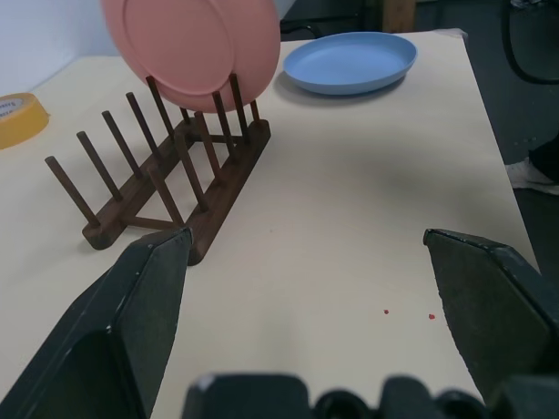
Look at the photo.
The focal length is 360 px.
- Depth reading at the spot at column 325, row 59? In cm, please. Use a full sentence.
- The spot at column 325, row 59 lies at roughly 53.4 cm from the camera.
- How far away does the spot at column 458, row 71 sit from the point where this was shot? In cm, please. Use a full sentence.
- From the lens, the spot at column 458, row 71 is about 46.4 cm away.
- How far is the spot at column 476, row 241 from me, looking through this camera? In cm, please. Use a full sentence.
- By my estimate, the spot at column 476, row 241 is 8.4 cm from the camera.
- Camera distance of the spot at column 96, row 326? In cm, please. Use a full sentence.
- The camera depth at the spot at column 96, row 326 is 5.9 cm.
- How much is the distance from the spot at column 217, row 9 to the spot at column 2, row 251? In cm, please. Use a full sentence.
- The 3D distance between the spot at column 217, row 9 and the spot at column 2, row 251 comes to 30.0 cm.
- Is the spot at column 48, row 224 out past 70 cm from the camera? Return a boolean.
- false
